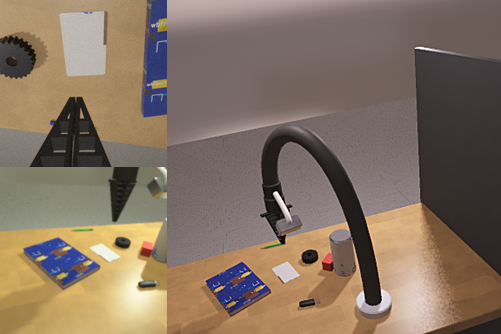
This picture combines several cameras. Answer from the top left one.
Are the camera and the gear located at column 14, row 51 separated by more than 4.6 inches? Answer in JSON.
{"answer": true}
If I'm looking through this camera, how far away is the card located at column 84, row 42? (in inches) Answer in JSON.
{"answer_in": 8.7}
The card located at column 84, row 42 from the gear located at column 14, row 51, distance? (in inches) Answer in JSON.
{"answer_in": 3.3}
what depth is the spot at pixel column 2, row 141 at
(in inches) Answer in JSON.
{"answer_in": 67.3}
